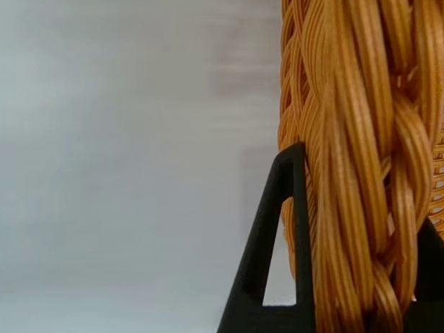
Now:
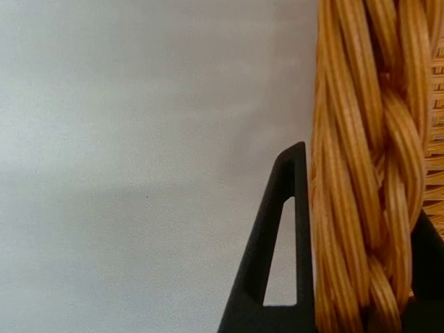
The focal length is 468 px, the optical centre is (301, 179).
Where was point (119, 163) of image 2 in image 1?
[216, 83]
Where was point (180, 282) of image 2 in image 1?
[249, 182]
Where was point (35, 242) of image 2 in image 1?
[151, 145]
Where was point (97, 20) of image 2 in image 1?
out of view
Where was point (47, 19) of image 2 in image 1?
out of view
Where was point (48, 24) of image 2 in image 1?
out of view
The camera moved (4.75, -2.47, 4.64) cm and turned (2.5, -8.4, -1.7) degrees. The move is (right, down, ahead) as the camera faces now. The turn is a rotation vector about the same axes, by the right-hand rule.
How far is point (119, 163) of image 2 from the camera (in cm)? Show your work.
In image 1: (216, 83)
Lens distortion: small
With the camera's turn undone = (216, 83) rotated by (-2.5, 8.4, 1.7) degrees = (288, 104)
Shift in x = 288 - 119 = 169 px
Pixels from centre = 288 - 301 = -13 px
Depth = (focal length · move right - pixels from centre · move ahead) / shift = (468 · 4.75 - (-13) · 4.64) / 169 = (2223 - (-60.32)) / 169 = 2283.32 / 169 = 13.5 cm
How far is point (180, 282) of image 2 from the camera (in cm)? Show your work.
In image 1: (249, 182)
Lens distortion: small
With the camera's turn undone = (249, 182) rotated by (-2.5, 8.4, 1.7) degrees = (317, 202)
Shift in x = 317 - 180 = 137 px
Pixels from centre = 317 - 301 = 16 px
Depth = (focal length · move right - pixels from centre · move ahead) / shift = (468 · 4.75 - 16 · 4.64) / 137 = (2223 - 74.24) / 137 = 2148.76 / 137 = 15.7 cm
